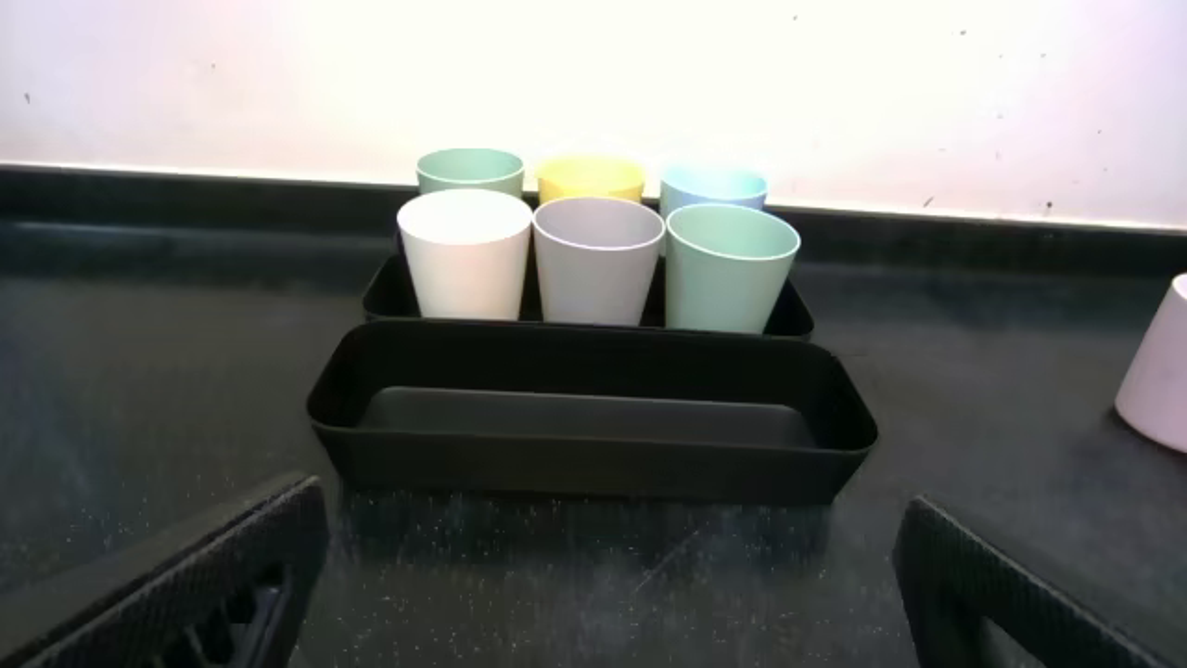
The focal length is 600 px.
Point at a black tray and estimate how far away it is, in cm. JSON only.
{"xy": [512, 407], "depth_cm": 33.1}
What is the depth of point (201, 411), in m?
0.317
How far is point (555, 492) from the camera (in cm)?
27.3
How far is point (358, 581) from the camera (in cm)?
23.6
